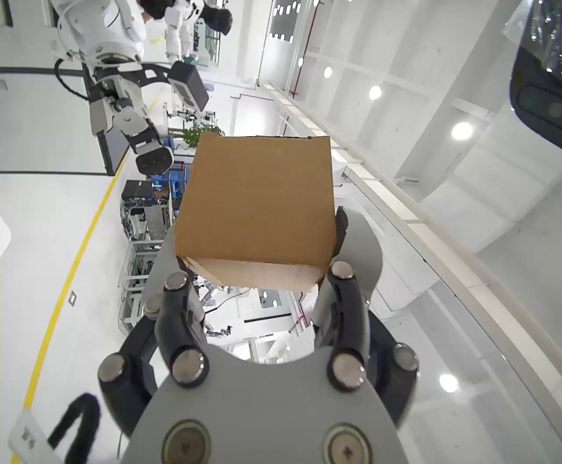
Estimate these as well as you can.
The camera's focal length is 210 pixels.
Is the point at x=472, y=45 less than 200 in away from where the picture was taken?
yes
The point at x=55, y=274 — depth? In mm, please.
Its depth is about 1758 mm.
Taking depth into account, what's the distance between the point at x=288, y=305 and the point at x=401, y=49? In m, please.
It's about 6.770 m.
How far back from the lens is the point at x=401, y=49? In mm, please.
Roughly 3614 mm from the viewpoint.
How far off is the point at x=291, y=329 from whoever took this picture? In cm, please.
Somewhere near 652.3 cm.
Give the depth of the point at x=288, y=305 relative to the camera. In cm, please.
Close to 664.2 cm.
